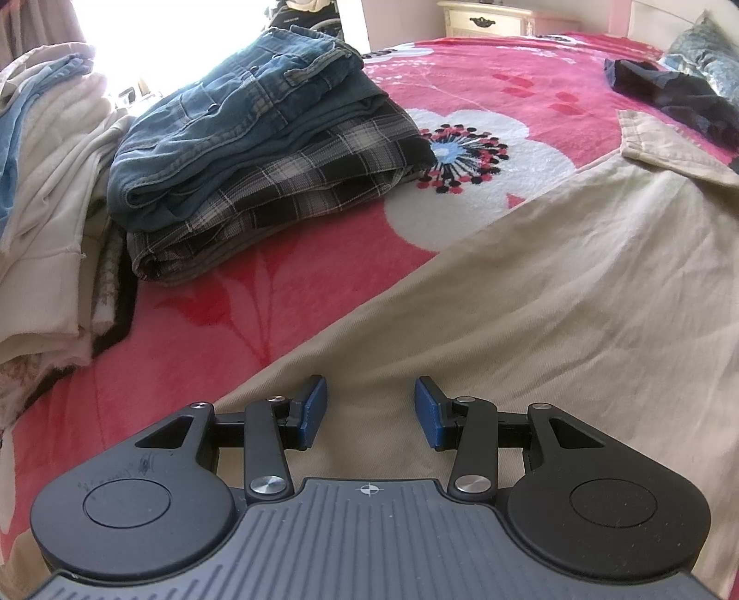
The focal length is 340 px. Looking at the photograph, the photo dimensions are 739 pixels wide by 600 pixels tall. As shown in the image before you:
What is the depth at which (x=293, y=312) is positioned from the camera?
0.205 meters

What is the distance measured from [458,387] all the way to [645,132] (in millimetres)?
398

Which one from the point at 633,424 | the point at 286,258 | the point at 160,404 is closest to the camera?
the point at 633,424

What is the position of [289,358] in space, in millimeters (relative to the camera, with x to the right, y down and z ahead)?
(-40, 28, 166)

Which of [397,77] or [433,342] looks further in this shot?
[397,77]

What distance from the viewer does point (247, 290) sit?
0.222 m

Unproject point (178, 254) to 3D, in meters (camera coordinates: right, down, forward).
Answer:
(-0.132, -0.033, 0.211)

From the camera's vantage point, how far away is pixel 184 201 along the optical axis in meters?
0.205

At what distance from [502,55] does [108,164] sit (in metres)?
0.708

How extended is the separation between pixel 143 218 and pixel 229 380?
5.10 inches

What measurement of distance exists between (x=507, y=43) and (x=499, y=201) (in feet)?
2.314

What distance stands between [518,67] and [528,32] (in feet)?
2.776

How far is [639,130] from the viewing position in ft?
0.927

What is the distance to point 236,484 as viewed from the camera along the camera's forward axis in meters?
0.131

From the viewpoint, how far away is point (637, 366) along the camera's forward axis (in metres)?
0.136

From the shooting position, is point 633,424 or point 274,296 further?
point 274,296

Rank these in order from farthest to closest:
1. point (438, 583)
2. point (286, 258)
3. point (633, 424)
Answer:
point (286, 258) → point (633, 424) → point (438, 583)

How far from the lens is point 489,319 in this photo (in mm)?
170

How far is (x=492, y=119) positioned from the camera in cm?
33.4

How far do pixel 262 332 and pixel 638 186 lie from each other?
0.321 metres

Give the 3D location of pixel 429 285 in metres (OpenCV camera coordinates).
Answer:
(0.032, -0.009, 0.186)

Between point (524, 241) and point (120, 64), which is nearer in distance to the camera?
point (524, 241)

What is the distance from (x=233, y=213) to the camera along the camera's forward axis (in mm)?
206
